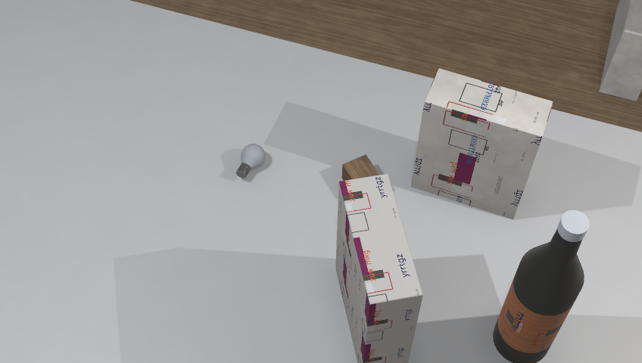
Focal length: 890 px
The z-distance from the camera to the bottle at pixel (542, 293) is 102 cm.
The box at pixel (478, 142) lies at roughly 119 cm from the camera.
The vector from pixel (236, 173) to the bulb at pixel (250, 159) has a length of 3 cm.
Looking through the camera, pixel (230, 196) is about 132 cm away.
The box at pixel (478, 142) lies at a distance from the bottle at pixel (542, 293) of about 25 cm.
The bulb at pixel (250, 159) lies at roughly 132 cm from the camera.
Looking through the camera, pixel (235, 203) is about 131 cm away.
